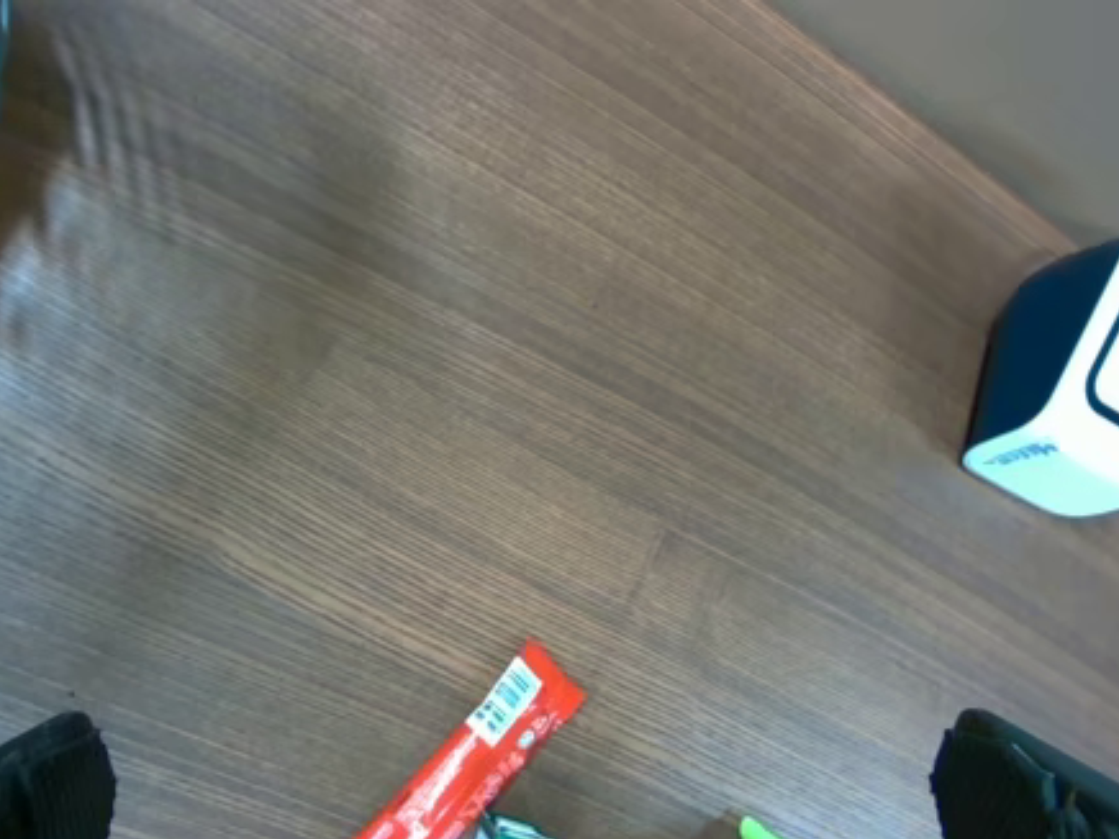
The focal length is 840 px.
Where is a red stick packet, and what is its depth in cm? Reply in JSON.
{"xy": [535, 696], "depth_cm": 33.3}
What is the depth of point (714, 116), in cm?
41.6
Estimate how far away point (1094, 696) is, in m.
0.44
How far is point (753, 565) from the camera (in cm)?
38.3
